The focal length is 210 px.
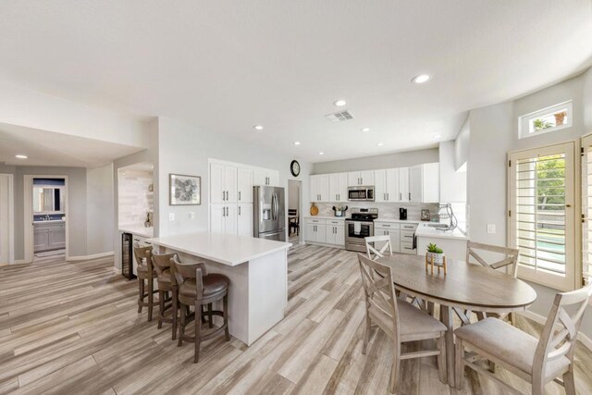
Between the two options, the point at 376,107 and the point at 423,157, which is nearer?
the point at 376,107

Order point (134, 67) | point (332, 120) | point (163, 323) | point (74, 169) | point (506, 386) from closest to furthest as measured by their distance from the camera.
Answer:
point (506, 386)
point (134, 67)
point (163, 323)
point (332, 120)
point (74, 169)

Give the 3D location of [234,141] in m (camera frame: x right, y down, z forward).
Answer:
(-1.26, -1.14, 4.36)

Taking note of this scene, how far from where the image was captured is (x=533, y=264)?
8.03 ft

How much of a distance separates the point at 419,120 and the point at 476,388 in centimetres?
324

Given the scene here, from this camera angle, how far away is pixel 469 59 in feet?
6.15

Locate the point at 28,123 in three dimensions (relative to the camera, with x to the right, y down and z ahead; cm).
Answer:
(-300, -83, 238)

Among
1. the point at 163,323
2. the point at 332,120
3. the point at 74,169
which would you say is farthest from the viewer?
the point at 74,169

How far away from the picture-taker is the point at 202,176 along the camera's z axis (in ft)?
12.2

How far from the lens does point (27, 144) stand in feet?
10.1

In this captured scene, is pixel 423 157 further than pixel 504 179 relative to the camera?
Yes

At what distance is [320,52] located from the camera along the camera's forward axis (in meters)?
1.78

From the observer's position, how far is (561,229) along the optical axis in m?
2.22

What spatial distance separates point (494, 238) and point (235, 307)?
10.9 feet

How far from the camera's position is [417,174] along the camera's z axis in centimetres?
519

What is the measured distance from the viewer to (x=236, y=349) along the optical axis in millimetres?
2062

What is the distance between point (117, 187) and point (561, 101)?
656 cm

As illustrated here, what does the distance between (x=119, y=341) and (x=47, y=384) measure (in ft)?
1.68

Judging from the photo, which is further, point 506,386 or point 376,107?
point 376,107

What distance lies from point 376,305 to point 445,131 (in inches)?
143

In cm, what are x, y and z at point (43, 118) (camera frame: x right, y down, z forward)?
(-294, -91, 247)

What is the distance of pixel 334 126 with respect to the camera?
3629 mm

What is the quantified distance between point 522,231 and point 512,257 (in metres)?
0.65
